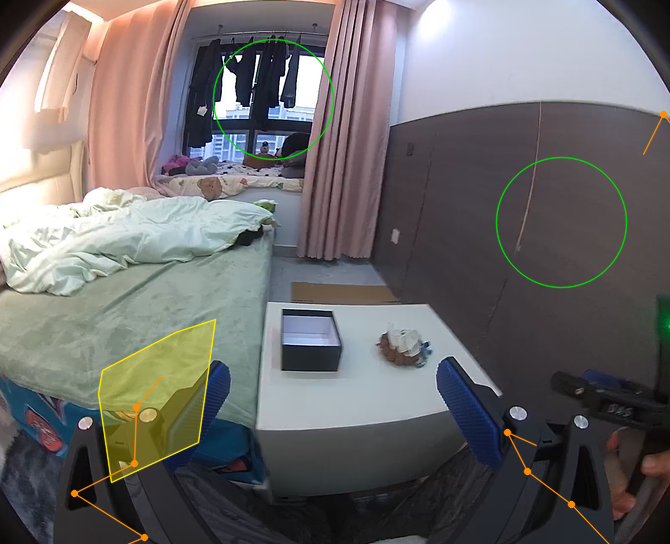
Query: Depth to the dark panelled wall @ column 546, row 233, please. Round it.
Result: Depth: 61 cm.
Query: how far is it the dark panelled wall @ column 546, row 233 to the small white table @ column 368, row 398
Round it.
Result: About 73 cm, straight-line.
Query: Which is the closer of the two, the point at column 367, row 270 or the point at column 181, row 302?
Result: That's the point at column 181, row 302.
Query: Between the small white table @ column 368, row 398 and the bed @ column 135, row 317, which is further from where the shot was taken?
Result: The bed is further.
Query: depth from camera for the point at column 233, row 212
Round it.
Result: The camera is 104 cm from the point at column 233, row 212.
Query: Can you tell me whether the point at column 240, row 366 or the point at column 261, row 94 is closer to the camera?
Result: It looks like the point at column 240, row 366 is nearer.
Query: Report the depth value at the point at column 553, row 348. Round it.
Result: 55 cm or so.
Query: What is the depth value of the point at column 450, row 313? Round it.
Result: Approximately 113 cm.
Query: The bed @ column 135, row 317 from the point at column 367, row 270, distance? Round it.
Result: They're about 180 cm apart.
